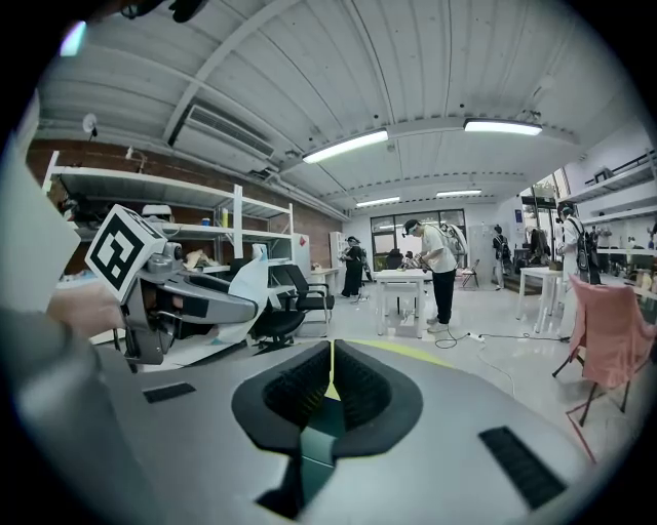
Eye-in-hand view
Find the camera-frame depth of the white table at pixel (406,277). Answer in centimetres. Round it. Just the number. 177
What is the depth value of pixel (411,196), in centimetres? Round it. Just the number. 456
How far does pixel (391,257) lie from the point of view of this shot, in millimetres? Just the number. 4740
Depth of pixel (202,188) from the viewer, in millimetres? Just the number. 1353
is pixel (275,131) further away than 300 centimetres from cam No.
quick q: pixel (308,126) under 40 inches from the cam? No.
